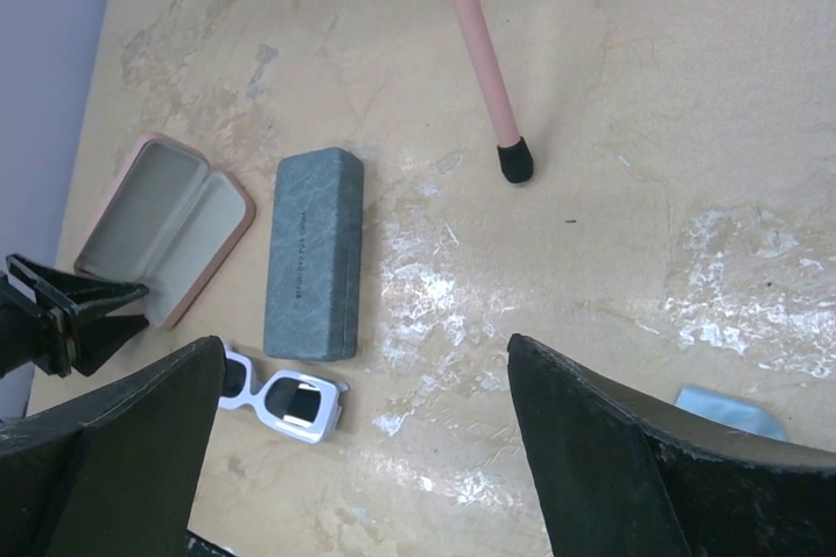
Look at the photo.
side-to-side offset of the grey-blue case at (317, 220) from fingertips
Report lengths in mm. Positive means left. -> 34
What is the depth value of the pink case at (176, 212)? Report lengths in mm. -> 510
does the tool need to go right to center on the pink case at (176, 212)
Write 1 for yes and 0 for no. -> 0
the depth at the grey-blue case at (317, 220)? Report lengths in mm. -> 377
